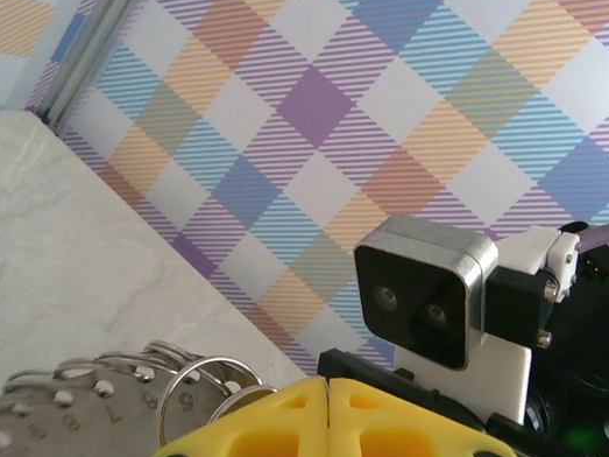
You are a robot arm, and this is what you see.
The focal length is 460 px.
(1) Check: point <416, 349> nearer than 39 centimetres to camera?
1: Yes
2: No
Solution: 1
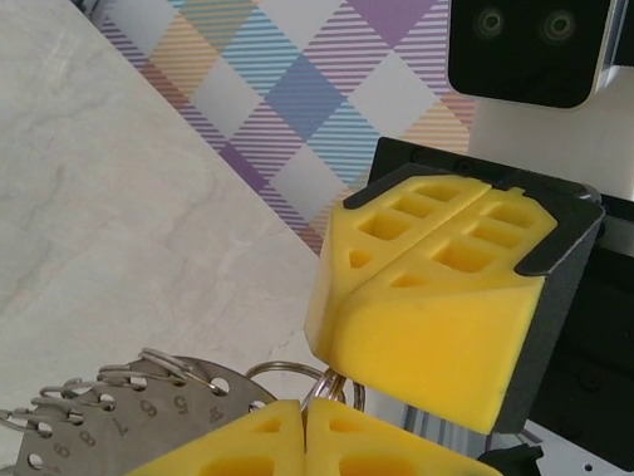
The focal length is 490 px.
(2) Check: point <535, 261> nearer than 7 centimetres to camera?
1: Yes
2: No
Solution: 2
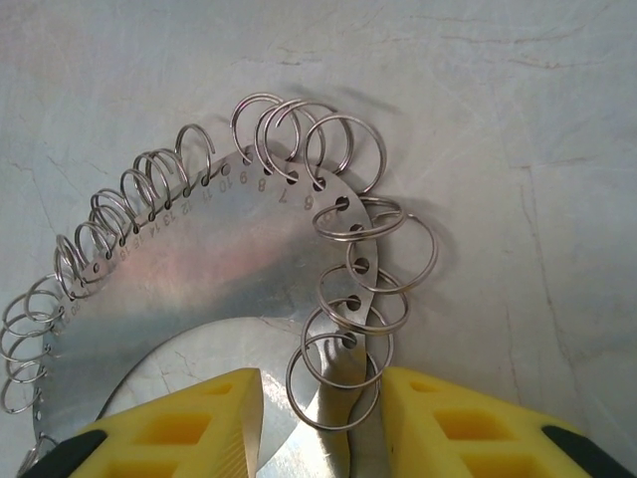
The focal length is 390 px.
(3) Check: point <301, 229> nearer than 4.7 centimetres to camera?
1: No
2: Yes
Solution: 1
